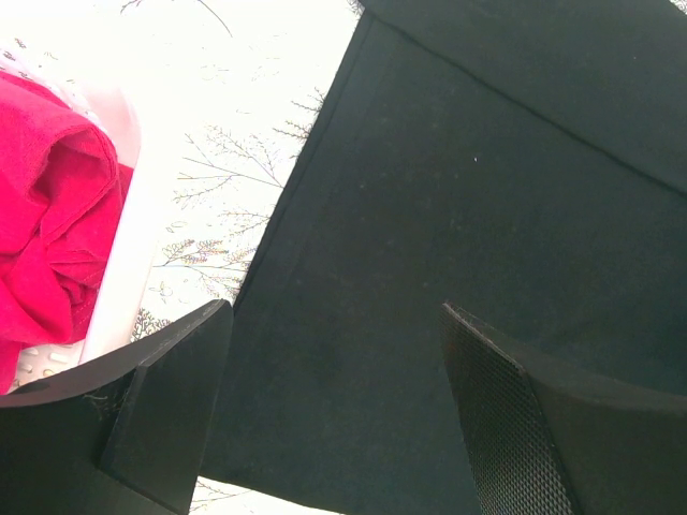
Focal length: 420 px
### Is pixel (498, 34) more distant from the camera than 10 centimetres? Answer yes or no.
Yes.

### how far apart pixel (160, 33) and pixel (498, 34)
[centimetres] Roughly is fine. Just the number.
20

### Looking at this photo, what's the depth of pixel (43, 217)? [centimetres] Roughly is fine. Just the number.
18

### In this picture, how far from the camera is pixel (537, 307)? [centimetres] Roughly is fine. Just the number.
28

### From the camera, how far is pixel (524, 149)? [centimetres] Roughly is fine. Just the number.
27

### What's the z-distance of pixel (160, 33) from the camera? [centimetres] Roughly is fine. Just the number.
23

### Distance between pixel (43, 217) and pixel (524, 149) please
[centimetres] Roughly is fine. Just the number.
27

